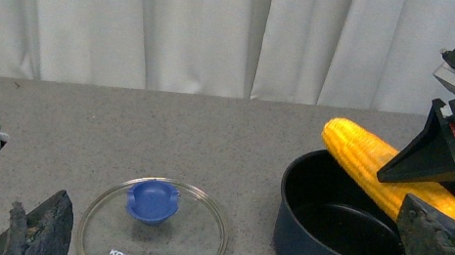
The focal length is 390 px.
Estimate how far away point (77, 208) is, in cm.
47.7
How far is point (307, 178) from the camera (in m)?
0.47
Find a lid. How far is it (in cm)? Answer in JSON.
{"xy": [152, 235], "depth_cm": 44.7}
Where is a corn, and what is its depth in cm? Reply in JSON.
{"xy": [360, 152], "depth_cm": 35.4}
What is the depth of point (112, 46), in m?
0.70
